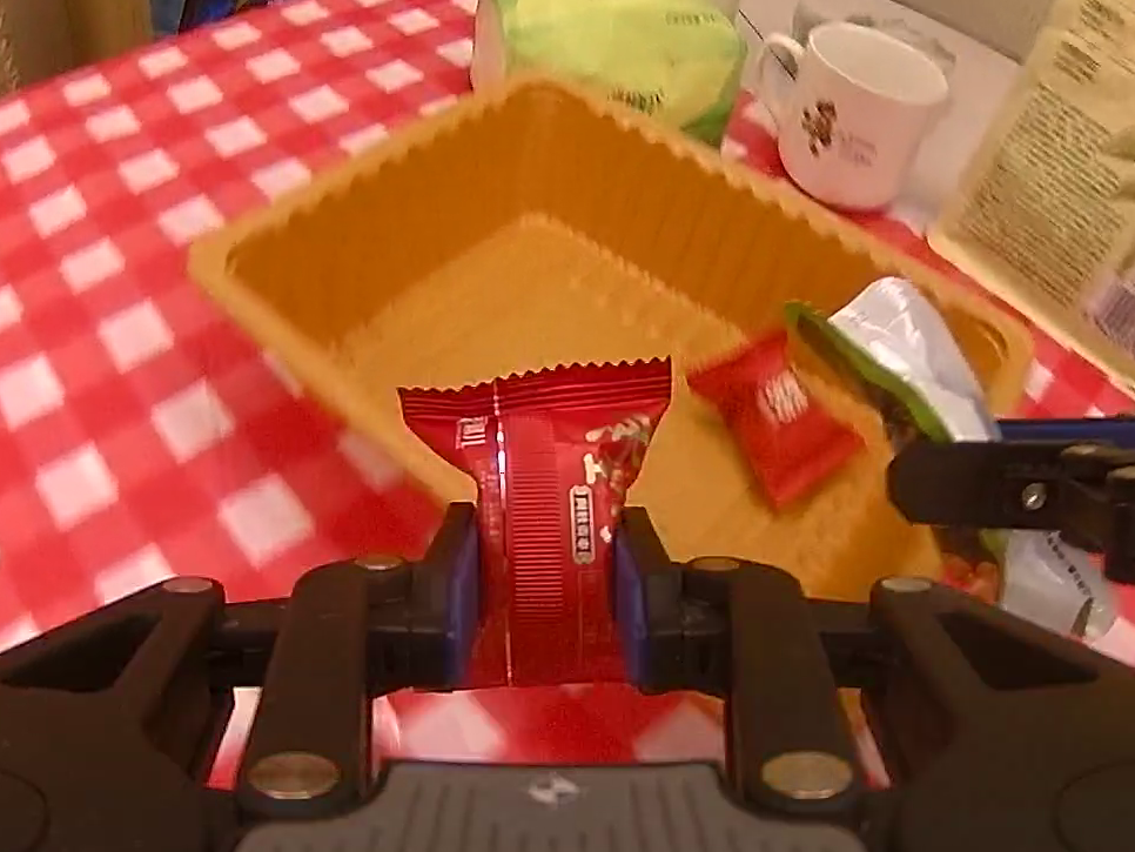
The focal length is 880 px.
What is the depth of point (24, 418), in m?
0.315
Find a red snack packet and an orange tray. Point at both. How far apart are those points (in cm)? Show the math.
Red snack packet: pixel (546, 509), depth ≈ 14.6 cm
Orange tray: pixel (364, 227), depth ≈ 36.3 cm
Offset across the image ≈ 10.4 cm
Depth offset = 36.3 - 14.6 = 21.7 cm
Distance = √(offset across the image² + depth offset²) = √(10.4² + 21.7²) = 24.1 cm
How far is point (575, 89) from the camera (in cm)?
41.9
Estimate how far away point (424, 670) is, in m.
0.094
